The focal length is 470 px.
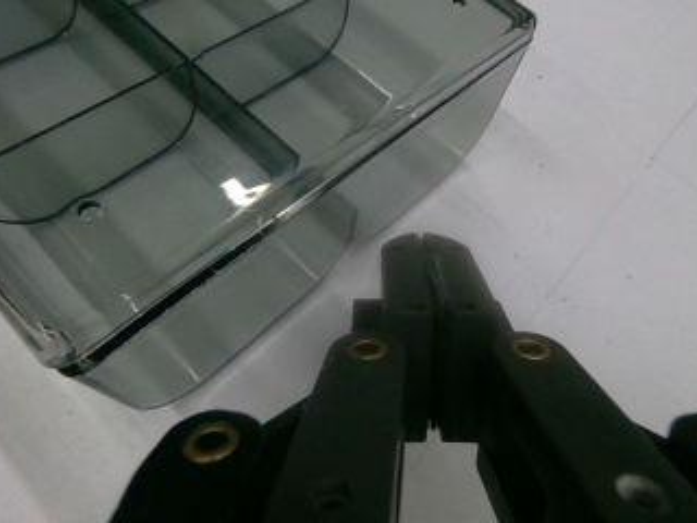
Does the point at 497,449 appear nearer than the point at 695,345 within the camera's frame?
Yes

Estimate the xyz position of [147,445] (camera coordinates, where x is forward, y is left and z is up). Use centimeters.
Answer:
(10.7, 4.4, -4.1)

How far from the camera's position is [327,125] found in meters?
0.152

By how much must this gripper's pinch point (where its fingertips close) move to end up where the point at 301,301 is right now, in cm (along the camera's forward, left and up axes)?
(1.3, 2.9, -0.2)

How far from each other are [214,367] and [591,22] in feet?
0.666

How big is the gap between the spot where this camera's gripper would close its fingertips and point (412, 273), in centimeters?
2.2

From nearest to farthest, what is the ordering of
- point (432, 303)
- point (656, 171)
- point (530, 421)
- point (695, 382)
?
point (530, 421) → point (432, 303) → point (695, 382) → point (656, 171)

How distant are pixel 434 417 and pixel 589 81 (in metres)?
0.157

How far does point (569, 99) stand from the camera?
0.561 ft

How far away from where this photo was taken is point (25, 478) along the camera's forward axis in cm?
10.2

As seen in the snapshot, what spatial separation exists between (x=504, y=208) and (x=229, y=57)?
0.340 feet

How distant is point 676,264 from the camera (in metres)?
0.141

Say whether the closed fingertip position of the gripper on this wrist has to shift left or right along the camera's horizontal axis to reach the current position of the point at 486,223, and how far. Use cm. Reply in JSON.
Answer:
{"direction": "right", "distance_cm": 2.5}

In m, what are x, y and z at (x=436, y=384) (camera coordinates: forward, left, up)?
(0.080, -0.015, -0.021)

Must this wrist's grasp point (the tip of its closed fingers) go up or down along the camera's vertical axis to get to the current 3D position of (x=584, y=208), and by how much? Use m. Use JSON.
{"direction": "up", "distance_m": 0.026}

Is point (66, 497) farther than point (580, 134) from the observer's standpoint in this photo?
No

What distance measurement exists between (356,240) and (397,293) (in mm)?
44

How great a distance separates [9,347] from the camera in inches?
4.51

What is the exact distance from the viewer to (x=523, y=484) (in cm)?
6.2

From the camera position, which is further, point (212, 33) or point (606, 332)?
point (212, 33)

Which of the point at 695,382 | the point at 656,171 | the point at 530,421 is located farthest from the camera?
the point at 656,171

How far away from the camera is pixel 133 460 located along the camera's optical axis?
4.15 inches

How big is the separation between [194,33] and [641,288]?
16.7 centimetres

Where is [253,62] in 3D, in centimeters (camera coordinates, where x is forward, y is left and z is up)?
(16.2, 3.2, 6.7)

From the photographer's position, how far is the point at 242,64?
0.527 ft

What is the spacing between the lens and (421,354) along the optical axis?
7.9 centimetres

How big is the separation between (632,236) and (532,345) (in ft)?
0.323
